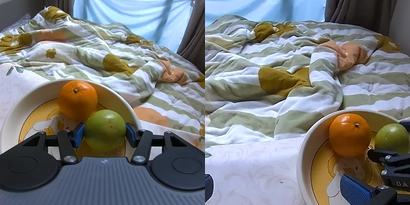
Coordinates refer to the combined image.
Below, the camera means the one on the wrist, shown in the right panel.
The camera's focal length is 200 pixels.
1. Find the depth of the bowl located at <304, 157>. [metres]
0.229
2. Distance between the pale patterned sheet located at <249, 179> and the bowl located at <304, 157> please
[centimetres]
7.5
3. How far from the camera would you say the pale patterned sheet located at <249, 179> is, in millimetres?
229
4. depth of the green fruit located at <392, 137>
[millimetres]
240
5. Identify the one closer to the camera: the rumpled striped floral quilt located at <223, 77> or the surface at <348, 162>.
surface at <348, 162>
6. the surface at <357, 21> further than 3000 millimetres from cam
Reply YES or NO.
NO.
